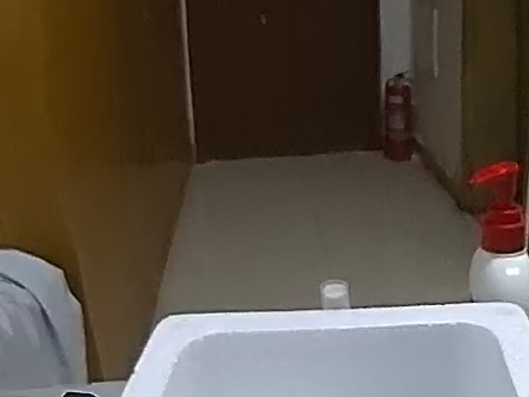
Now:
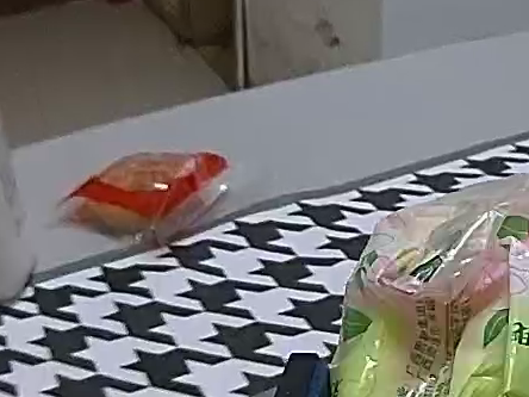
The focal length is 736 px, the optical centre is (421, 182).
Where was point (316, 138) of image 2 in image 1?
out of view
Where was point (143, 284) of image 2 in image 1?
out of view
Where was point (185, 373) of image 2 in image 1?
out of view
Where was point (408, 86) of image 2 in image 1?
out of view
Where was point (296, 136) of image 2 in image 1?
out of view
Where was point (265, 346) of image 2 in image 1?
out of view
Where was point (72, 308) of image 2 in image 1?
out of view
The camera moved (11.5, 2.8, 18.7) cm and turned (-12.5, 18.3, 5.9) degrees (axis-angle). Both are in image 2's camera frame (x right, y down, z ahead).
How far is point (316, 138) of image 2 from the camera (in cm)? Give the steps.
Same point in image 1: out of view, so can't triangulate
Estimated depth ~ 45.5 cm
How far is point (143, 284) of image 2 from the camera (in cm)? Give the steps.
Same point in image 1: out of view, so can't triangulate
Estimated depth ~ 32.3 cm
